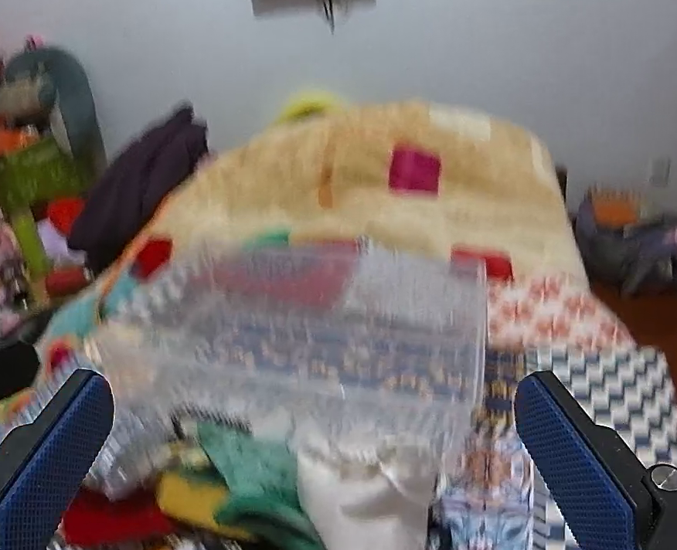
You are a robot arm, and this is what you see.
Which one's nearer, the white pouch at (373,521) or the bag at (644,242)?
The white pouch.

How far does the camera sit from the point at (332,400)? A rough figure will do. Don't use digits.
Twenty-seven centimetres.

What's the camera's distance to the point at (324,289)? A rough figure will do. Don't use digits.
Forty-nine centimetres.

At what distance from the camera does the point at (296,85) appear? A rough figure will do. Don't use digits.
One hundred fifty-five centimetres.

